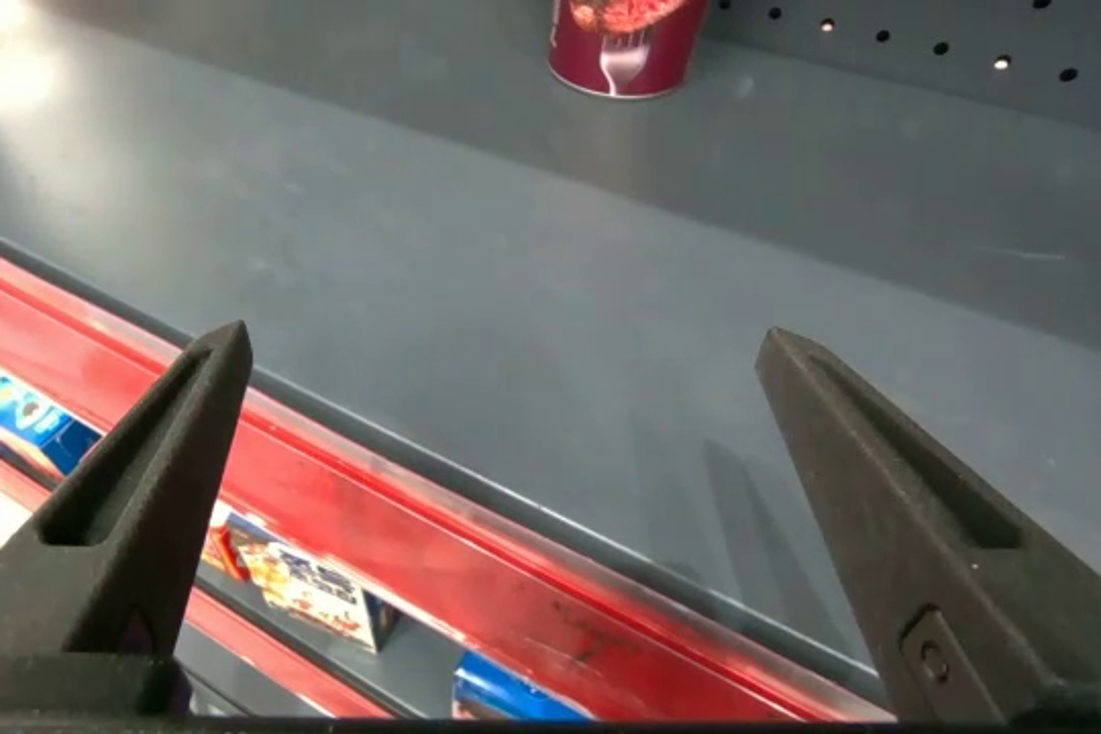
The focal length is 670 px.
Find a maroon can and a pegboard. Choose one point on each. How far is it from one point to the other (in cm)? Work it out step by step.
Maroon can: at (620, 39), depth ≈ 27.6 cm
Pegboard: at (1020, 54), depth ≈ 28.4 cm
Offset in the image plane ≈ 17.5 cm
Depth offset = 28.4 - 27.6 = 0.8 cm
Total distance = sqrt(offset in the image plane^2 + depth offset^2) = sqrt(17.5^2 + 0.8^2) = 17.5 cm
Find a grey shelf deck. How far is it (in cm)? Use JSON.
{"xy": [508, 255], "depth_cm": 22.4}
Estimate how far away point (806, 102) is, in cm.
27.9
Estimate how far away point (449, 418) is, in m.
0.186
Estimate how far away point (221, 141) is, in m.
0.263
